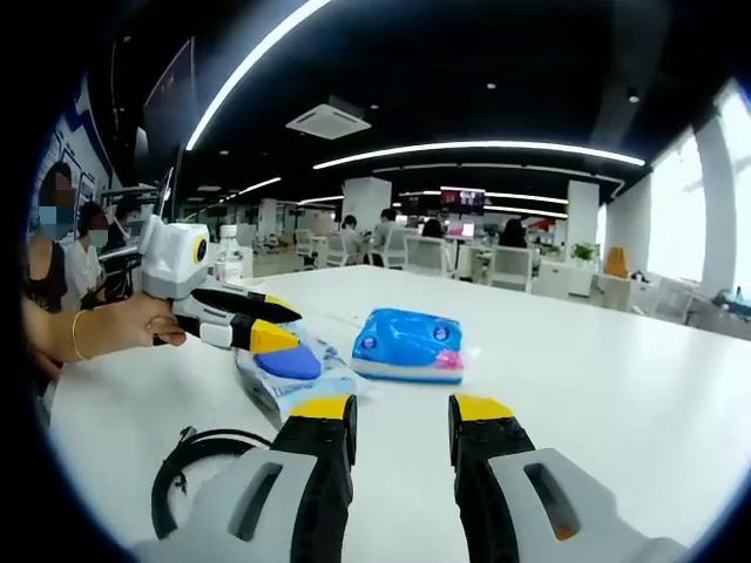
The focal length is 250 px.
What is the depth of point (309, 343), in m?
0.327
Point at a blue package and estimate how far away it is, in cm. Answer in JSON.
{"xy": [400, 345], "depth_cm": 28.1}
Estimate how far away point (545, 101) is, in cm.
202.4
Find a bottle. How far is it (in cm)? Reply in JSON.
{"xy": [228, 266], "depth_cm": 35.8}
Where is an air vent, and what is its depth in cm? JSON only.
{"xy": [326, 122], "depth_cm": 307.7}
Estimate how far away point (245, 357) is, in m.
0.251
